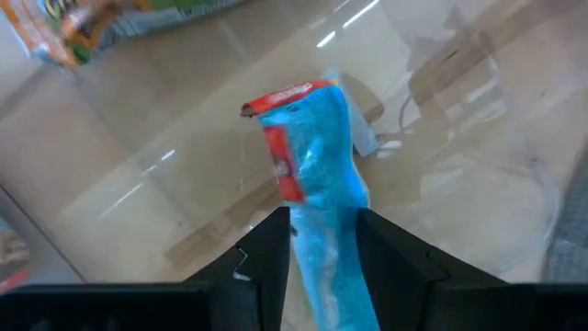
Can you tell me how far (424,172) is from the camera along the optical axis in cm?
13.9

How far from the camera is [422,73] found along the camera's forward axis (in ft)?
0.426

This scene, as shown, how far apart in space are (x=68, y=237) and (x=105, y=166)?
0.134ft

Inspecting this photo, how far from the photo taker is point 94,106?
0.425 feet

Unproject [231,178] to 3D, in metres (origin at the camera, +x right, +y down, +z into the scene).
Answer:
(-0.030, 0.005, 0.137)

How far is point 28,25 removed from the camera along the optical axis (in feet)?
0.331

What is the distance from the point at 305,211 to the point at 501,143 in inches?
3.93

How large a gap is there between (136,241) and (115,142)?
0.048m

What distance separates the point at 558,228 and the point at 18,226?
254 mm

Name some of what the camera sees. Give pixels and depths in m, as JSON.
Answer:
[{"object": "light blue bar", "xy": [317, 156], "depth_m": 0.103}]

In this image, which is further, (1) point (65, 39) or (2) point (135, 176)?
(2) point (135, 176)

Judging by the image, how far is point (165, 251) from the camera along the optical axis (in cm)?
14.4

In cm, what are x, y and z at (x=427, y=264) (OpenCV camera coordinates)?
(2.9, 2.1, 6.5)

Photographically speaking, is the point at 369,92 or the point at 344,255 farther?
the point at 369,92

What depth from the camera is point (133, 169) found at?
0.444 ft

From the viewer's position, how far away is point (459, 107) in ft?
0.436

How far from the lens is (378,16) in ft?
0.410
